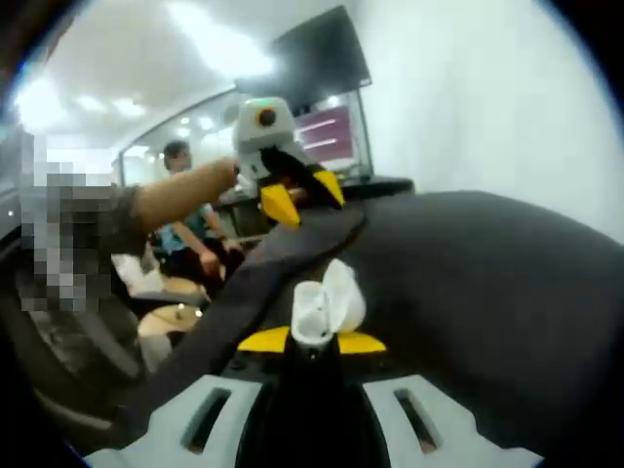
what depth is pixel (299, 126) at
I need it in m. 0.779
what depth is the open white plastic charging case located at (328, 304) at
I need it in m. 0.108
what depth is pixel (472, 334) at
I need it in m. 0.091
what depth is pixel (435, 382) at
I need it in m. 0.072
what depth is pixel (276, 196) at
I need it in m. 0.184
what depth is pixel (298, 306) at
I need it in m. 0.111
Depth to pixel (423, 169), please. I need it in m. 1.060
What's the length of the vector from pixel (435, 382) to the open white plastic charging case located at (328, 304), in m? 0.076
